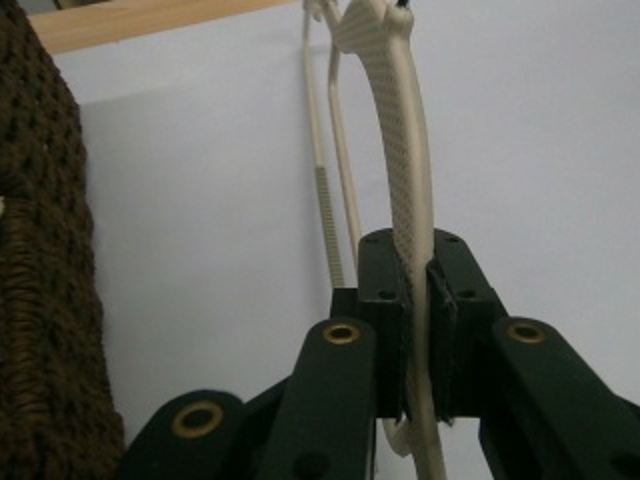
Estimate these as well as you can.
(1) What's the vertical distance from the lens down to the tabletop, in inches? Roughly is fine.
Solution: Around 8 inches.
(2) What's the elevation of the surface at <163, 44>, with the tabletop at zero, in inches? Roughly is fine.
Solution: Around 0 inches.
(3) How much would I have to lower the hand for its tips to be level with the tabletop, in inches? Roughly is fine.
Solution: Around 4 inches.
